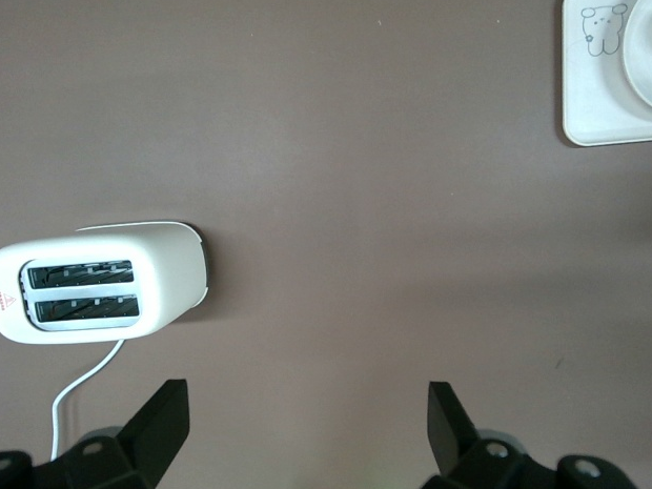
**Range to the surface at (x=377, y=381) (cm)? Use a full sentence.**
Seen from the camera, the surface at (x=377, y=381) lies at a depth of 64.1 cm.

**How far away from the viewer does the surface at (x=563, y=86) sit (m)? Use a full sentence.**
The estimated depth of the surface at (x=563, y=86) from the camera is 0.565 m.

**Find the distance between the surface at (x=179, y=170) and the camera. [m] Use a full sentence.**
The distance between the lens and the surface at (x=179, y=170) is 0.615 m.

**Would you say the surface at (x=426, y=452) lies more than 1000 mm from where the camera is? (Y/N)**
N

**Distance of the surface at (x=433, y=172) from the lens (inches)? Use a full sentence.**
The surface at (x=433, y=172) has a depth from the camera of 23.4 in.

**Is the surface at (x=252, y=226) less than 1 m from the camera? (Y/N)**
Y

